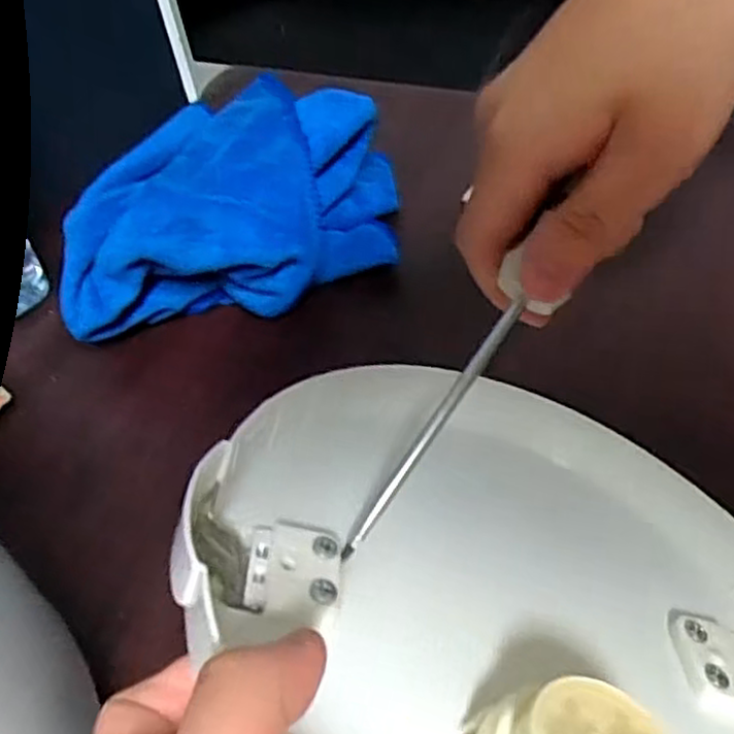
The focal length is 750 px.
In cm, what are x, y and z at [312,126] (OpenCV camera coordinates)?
(-3.1, -13.9, 43.3)

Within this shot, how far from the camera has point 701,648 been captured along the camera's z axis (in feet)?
0.80

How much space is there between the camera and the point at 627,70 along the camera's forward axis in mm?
197

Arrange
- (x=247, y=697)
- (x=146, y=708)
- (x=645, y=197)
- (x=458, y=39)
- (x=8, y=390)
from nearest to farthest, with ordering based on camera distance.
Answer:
(x=247, y=697) < (x=146, y=708) < (x=645, y=197) < (x=8, y=390) < (x=458, y=39)

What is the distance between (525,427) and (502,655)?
10.9 cm

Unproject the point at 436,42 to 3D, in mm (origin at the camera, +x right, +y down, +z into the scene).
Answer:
(165, -769, 1773)

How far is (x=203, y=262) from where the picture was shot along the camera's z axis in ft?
1.23

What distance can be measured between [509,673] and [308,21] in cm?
182.7

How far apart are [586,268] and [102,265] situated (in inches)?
9.82

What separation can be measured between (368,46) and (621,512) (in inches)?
68.59

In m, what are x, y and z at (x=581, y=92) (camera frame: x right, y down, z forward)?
(0.057, -0.073, 0.200)

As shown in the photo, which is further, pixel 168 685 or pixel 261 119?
pixel 261 119

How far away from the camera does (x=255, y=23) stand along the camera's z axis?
177.9cm

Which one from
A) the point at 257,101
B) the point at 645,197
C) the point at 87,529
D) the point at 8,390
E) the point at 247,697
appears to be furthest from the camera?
the point at 257,101

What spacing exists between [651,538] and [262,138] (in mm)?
285

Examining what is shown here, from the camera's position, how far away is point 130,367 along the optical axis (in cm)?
41.0

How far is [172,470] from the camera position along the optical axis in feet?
1.19

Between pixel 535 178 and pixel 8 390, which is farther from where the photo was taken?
pixel 8 390

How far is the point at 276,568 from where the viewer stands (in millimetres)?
214

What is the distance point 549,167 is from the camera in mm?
213

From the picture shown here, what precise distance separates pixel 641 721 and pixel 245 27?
185.7 cm

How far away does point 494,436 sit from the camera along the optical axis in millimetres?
310

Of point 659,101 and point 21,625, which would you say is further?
point 21,625
